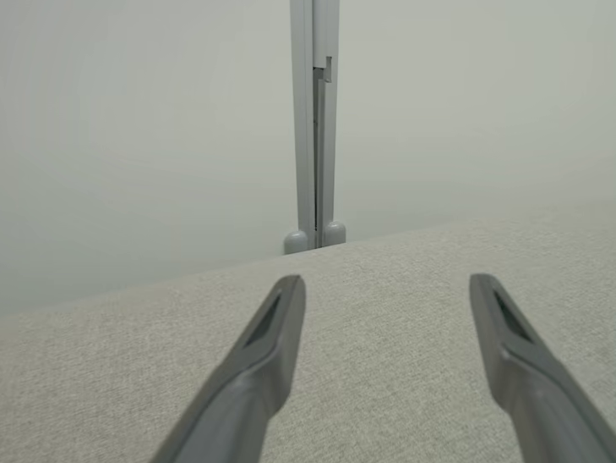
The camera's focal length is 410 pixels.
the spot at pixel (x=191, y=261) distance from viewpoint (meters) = 0.66
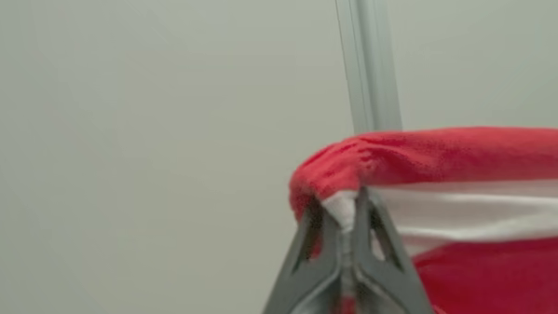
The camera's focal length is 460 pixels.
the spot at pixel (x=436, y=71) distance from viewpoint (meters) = 0.60
